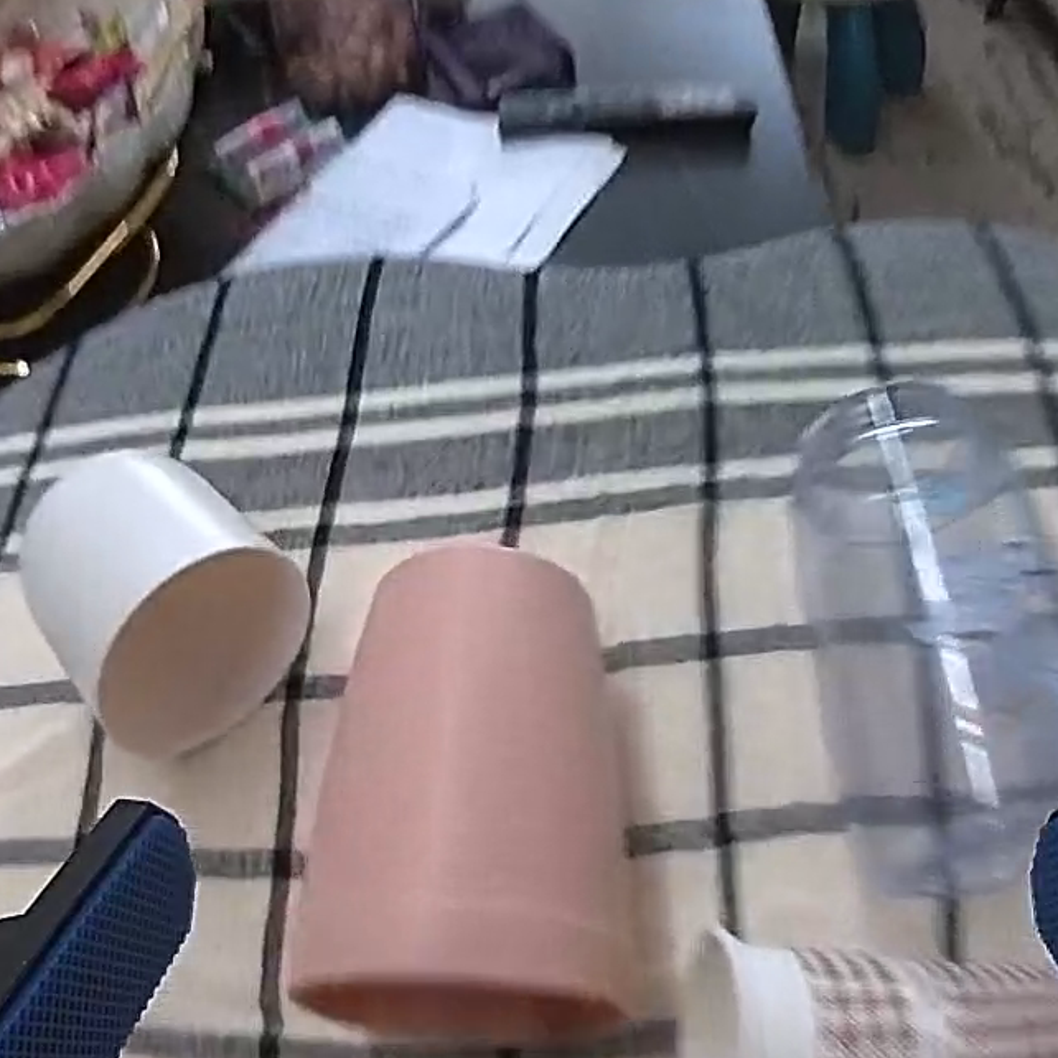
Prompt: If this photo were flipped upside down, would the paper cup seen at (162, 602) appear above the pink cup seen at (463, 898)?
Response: no

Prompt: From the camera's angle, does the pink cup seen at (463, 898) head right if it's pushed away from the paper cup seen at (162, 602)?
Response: yes

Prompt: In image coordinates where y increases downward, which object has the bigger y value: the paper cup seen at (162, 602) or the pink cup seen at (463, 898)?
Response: the pink cup

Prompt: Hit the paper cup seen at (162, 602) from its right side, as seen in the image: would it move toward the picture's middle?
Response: no

